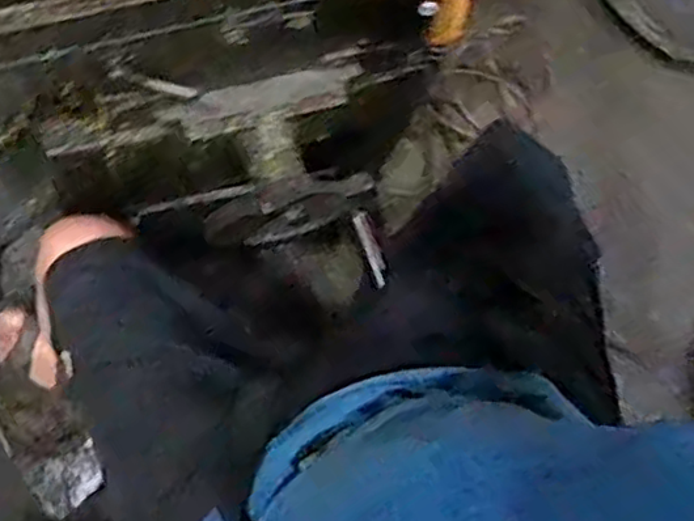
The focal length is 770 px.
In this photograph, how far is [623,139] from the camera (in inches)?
63.89

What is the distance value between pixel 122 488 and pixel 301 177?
30.1 centimetres

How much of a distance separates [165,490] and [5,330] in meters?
0.515

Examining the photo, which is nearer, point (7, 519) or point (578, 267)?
point (578, 267)

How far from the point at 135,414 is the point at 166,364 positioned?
0.148ft

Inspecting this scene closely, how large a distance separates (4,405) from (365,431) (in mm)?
692

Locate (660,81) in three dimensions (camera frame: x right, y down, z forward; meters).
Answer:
(0.594, -0.354, 1.580)

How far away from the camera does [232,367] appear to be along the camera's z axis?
25.42 inches

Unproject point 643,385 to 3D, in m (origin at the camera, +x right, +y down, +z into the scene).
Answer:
(0.506, 0.208, 1.513)

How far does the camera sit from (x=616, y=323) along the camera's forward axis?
1.533 m

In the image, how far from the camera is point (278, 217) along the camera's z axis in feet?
2.455

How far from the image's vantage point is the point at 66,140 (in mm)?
687

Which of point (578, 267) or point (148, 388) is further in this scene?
point (578, 267)

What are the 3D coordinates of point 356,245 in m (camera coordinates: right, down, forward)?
(0.005, -0.016, 0.735)

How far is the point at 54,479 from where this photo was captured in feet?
3.458

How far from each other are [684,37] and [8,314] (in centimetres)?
141.8

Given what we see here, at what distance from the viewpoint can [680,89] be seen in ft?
5.180

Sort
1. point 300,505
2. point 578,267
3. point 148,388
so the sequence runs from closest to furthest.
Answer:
point 300,505, point 148,388, point 578,267

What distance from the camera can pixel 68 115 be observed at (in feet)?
2.228

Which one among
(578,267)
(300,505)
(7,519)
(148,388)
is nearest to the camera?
(300,505)

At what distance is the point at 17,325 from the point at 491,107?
969 mm

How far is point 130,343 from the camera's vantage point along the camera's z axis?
0.618 metres

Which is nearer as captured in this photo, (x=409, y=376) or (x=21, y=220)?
(x=409, y=376)
